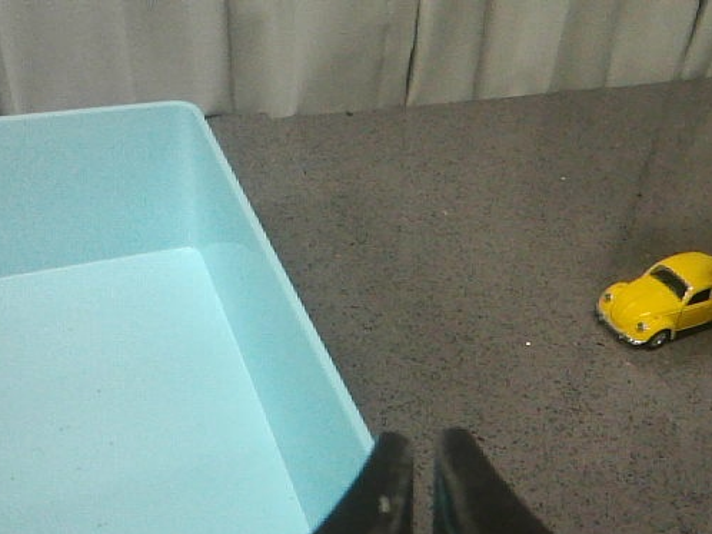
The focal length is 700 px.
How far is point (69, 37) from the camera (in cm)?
54.9
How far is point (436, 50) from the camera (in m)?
0.67
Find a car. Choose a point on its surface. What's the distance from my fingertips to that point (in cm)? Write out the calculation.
Where the fingertips would meet: pixel (420, 515), depth ≈ 11.6 cm
Car: pixel (689, 289), depth ≈ 45.3 cm
Ahead = object depth − fingertip depth = 45.3 − 11.6 = 33.7 cm
Right of the fingertips ≈ 17.1 cm
Down from the fingertips ≈ -4.9 cm
Distance = √(ahead² + right² + down²) = √(33.7² + 17.1² + (-4.9)²) = 38.1 cm
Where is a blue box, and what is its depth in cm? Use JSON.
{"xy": [166, 430], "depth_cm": 36.6}
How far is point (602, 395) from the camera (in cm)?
42.1
